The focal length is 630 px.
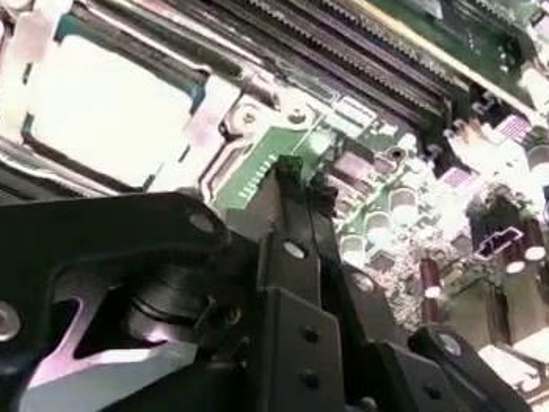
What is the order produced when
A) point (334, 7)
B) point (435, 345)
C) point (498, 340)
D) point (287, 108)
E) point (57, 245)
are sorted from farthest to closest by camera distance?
point (498, 340)
point (287, 108)
point (334, 7)
point (435, 345)
point (57, 245)

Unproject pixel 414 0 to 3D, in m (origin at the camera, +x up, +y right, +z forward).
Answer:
(0.043, 0.029, 0.135)

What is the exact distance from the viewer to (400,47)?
0.16 metres

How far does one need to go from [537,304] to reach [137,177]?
0.13 metres

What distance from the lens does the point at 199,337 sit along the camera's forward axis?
10.7 cm

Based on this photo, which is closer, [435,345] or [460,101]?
[435,345]

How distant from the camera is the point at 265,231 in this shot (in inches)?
5.21

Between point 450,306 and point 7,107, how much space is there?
6.49 inches

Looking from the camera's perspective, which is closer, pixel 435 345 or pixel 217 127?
pixel 435 345

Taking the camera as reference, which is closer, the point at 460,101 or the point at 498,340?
the point at 460,101

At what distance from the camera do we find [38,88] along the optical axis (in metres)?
0.18

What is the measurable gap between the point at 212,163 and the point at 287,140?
0.02 metres

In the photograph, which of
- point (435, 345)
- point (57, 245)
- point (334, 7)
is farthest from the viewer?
point (334, 7)

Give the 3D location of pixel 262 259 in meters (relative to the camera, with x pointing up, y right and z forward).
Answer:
(-0.010, -0.002, 0.115)

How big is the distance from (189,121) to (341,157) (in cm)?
4.5

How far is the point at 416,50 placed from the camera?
16.0 centimetres

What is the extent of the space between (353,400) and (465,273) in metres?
0.13

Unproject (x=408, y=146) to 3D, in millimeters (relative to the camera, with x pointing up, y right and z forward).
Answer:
(17, 39, 186)

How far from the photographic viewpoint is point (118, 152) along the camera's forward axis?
189 millimetres

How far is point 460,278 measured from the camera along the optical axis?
0.22m

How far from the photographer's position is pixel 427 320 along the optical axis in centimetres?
22.8

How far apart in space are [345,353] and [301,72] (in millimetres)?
89

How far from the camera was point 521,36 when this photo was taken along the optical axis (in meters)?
0.15
